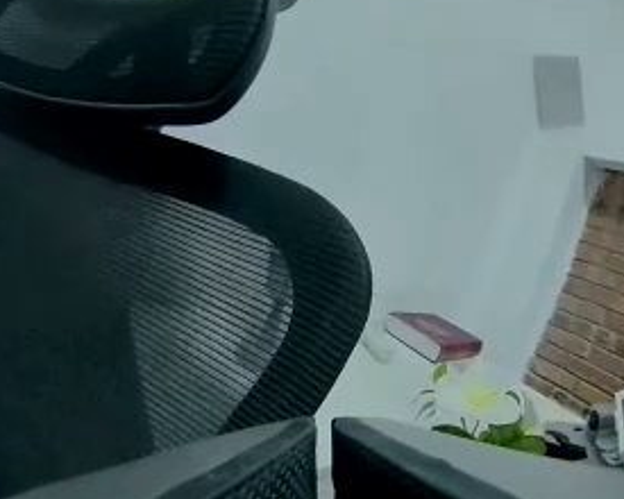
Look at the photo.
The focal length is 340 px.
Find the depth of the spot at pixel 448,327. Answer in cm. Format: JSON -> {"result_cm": 79.7}
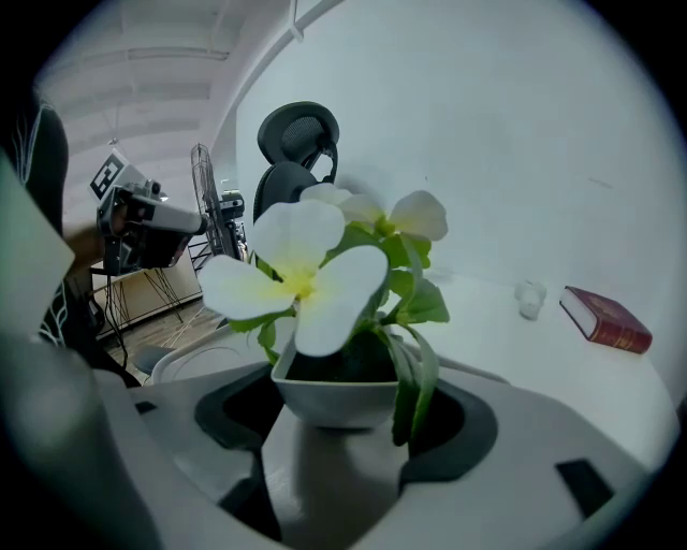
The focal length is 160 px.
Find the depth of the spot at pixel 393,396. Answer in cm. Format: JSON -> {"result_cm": 6.6}
